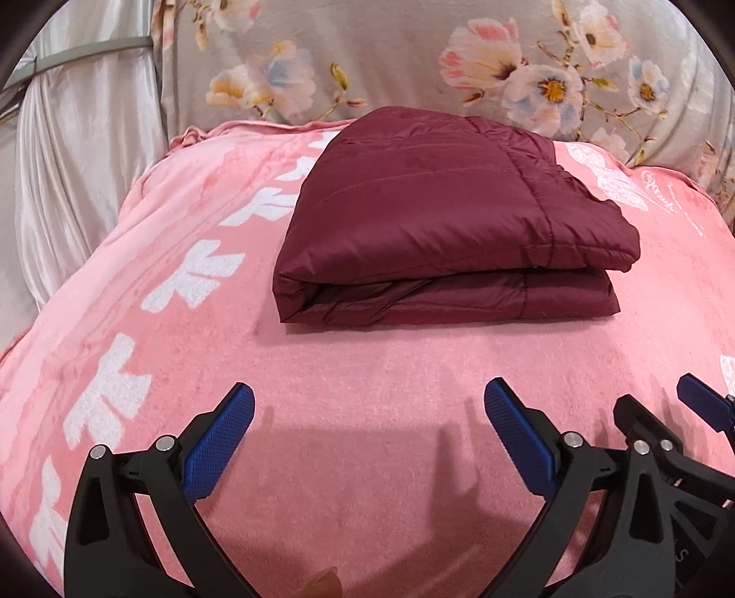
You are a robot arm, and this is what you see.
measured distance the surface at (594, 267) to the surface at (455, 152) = 12.2 cm.
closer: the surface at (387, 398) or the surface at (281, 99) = The surface at (387, 398).
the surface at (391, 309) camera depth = 16.0 cm.
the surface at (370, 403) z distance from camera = 13.7 cm.
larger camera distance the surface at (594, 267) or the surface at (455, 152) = The surface at (455, 152).
